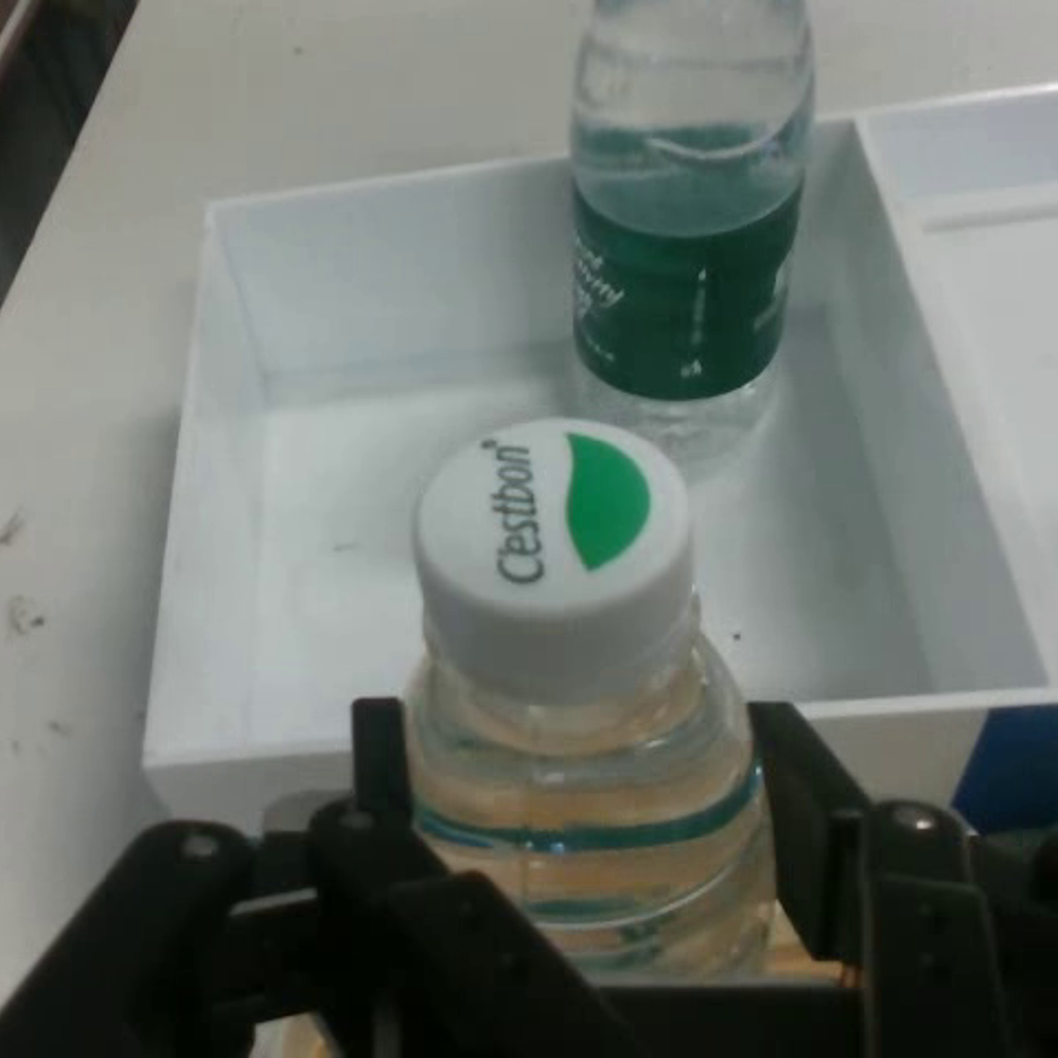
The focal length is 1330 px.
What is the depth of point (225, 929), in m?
0.127
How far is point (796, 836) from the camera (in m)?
0.156
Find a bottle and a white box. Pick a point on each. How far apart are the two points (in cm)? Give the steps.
Bottle: pixel (693, 89), depth ≈ 32.0 cm
White box: pixel (384, 320), depth ≈ 44.8 cm
Difference in the image plane ≈ 7.9 cm
Depth difference = 44.8 - 32.0 = 12.8 cm
Straight-line distance = sqrt(difference in the image plane^2 + depth difference^2) = sqrt(7.9^2 + 12.8^2) = 15.0 cm
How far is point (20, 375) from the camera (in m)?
0.502
